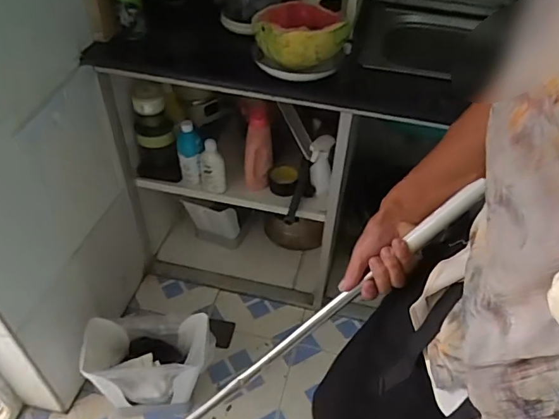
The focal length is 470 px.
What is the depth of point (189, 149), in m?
1.282
